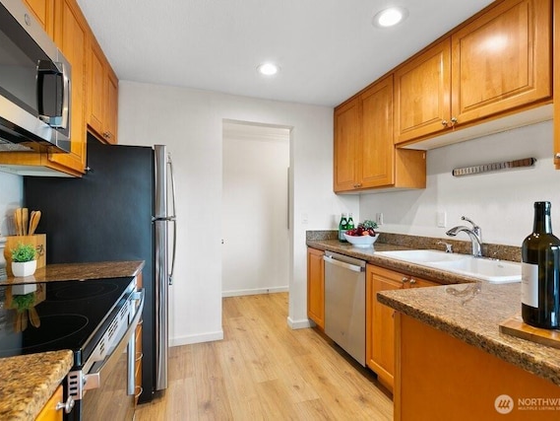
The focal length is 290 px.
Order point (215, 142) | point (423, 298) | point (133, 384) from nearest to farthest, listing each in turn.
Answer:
1. point (423, 298)
2. point (133, 384)
3. point (215, 142)

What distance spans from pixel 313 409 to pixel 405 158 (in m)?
1.93

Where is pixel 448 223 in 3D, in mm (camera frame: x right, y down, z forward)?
(1273, 96, 2189)

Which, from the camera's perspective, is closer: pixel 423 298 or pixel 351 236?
pixel 423 298

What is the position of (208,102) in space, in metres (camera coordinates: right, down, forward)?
(-0.68, -1.03, 2.71)

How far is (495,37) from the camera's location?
5.08ft

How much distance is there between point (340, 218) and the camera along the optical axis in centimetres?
316

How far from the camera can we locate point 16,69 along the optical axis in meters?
0.94

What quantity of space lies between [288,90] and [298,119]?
41 cm

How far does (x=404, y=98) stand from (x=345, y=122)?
2.72ft

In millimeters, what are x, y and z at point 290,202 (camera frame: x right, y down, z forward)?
(114, -86, 3095)

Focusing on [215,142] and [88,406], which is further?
[215,142]

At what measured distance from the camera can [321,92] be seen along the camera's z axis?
2741 millimetres

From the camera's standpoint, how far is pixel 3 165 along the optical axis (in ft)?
4.17

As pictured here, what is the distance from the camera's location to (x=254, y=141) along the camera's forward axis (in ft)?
13.8

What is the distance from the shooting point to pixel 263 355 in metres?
2.43

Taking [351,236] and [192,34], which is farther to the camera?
[351,236]

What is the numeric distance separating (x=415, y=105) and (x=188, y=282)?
2.37 metres

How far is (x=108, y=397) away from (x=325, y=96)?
9.09ft

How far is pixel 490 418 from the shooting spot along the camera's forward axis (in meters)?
0.73

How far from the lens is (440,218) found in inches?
88.8

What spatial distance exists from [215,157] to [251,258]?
6.43ft

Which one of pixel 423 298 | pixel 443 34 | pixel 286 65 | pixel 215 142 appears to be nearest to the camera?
pixel 423 298
